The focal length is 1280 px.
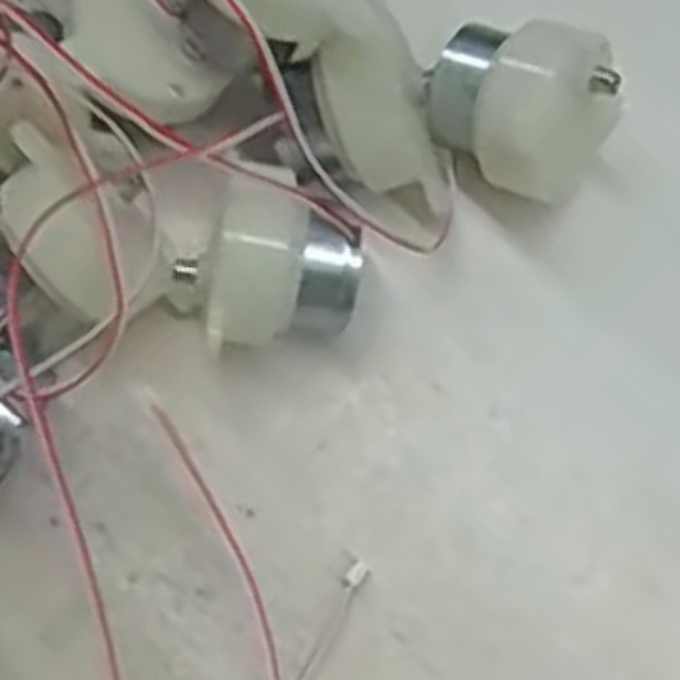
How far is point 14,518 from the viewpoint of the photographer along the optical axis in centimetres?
23.6

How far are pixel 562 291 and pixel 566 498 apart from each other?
0.041 m

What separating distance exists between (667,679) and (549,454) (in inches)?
1.76

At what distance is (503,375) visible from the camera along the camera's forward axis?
0.240 m

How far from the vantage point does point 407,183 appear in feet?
0.798

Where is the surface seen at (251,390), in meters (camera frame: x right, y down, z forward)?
(-0.016, 0.009, 0.241)

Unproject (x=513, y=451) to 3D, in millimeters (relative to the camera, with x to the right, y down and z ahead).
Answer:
(32, 21, 235)

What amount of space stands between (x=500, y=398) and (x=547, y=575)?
0.034 metres

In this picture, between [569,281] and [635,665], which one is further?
[569,281]

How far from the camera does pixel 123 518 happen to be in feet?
0.775

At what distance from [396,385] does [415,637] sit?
4.6 centimetres

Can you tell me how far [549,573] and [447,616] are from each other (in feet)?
0.065

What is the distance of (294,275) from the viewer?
0.223 metres

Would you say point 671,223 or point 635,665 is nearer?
point 635,665

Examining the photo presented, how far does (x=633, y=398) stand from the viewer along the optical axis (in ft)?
0.778

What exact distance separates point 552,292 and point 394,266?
0.031 metres

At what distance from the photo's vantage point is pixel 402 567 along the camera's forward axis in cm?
22.9

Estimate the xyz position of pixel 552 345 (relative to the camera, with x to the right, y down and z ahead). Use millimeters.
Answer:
(40, 1, 242)

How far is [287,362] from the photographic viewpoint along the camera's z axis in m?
0.242

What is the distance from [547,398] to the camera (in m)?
0.238
